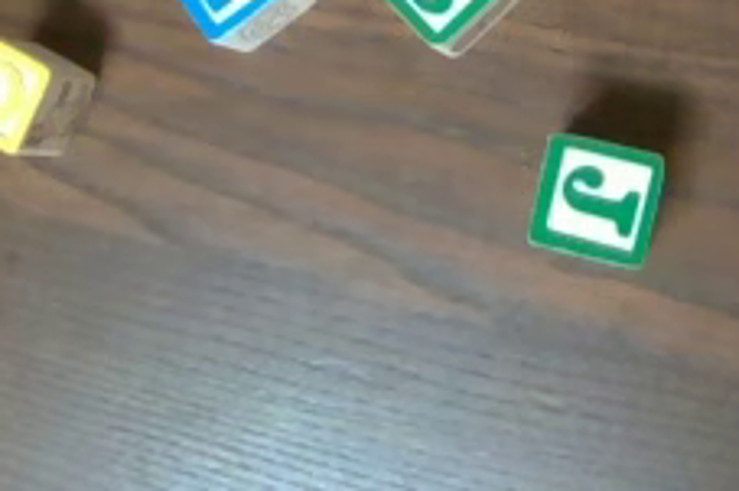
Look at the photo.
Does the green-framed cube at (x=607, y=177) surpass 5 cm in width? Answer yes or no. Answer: No.
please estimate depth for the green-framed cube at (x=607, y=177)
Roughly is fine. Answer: Approx. 27 cm.
